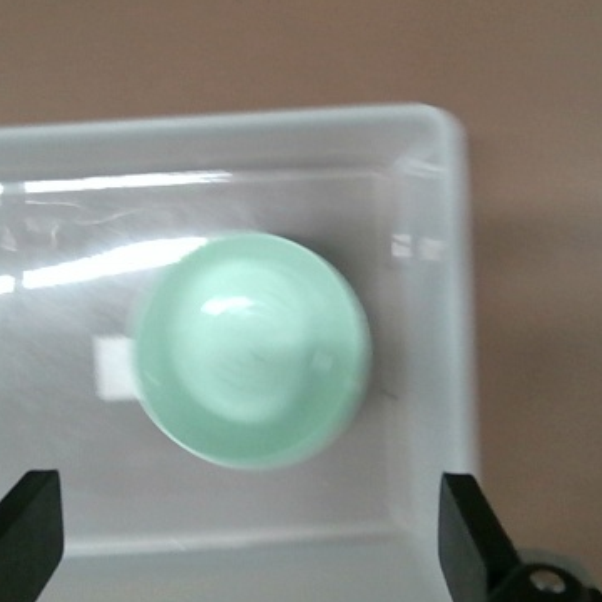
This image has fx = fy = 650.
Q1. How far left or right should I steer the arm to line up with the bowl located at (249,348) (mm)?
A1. Around 14 millimeters left.

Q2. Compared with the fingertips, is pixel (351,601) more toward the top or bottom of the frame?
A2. Pixel (351,601) is nearer the bottom of the frame than the fingertips.

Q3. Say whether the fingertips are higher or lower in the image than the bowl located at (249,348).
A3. In the image, the fingertips appear lower than the bowl located at (249,348).

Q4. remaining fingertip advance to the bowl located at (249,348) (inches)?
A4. Looks like 8.2 inches.

